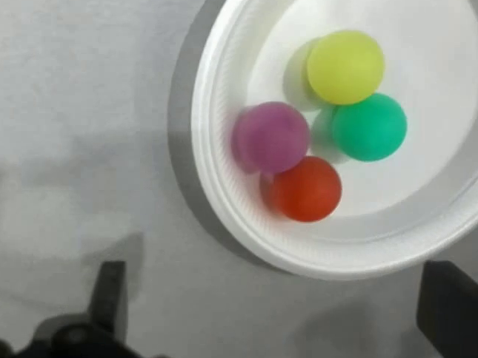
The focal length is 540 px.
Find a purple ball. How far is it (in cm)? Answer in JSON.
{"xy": [270, 131], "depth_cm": 28.3}
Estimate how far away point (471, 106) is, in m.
0.337
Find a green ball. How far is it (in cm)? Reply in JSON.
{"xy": [369, 123], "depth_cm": 29.7}
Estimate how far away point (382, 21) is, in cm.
30.7
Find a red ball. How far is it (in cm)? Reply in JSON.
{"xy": [307, 186], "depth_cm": 30.4}
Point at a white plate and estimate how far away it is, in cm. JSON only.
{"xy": [458, 1], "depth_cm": 30.9}
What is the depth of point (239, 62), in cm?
29.1
